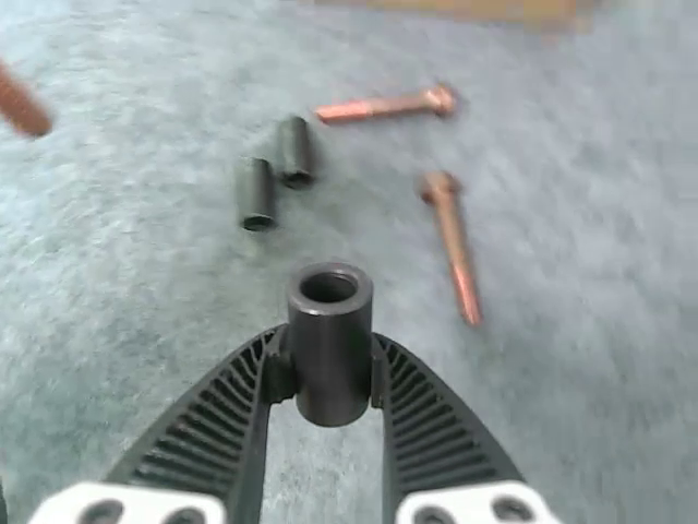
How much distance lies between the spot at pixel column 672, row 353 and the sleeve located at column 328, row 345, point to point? ~18.1cm
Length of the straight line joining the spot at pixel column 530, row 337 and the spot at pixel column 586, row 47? ~17.1cm
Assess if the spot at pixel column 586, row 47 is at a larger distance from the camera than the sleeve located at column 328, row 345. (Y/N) Y
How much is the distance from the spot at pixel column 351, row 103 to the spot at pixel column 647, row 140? ~15.7cm
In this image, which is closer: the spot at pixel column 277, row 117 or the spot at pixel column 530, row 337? the spot at pixel column 530, row 337
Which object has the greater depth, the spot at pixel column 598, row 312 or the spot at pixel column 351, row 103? the spot at pixel column 351, row 103
